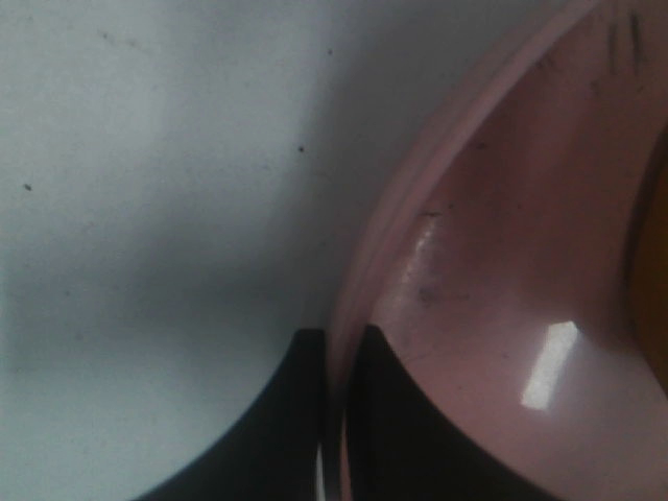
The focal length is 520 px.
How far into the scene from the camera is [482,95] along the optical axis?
0.349ft

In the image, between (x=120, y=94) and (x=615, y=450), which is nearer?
(x=120, y=94)

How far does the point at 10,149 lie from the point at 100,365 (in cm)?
5.1

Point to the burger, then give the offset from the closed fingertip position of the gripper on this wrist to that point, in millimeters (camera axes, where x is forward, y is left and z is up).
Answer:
[657,262], offset (2, -75, 24)

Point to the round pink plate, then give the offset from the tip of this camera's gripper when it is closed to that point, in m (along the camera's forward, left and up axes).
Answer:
[491,314], offset (0.006, -0.038, 0.011)

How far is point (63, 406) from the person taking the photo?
121mm

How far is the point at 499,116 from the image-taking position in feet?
0.353

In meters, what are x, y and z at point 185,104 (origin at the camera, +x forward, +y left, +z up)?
(0.105, 0.030, 0.025)

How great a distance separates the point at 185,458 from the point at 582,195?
11.5 cm

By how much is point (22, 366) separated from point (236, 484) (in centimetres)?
7.8

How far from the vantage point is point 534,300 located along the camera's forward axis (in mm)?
128

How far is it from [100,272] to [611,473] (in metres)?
0.156

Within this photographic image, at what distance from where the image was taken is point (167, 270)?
0.378 feet

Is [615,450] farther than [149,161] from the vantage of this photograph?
Yes

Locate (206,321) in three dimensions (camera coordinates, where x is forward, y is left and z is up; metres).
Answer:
(0.121, 0.030, -0.021)

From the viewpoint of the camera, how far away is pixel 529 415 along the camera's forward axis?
0.466 feet

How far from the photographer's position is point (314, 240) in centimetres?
12.0

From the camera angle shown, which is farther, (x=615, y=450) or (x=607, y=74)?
(x=615, y=450)

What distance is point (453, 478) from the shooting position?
6.3 centimetres
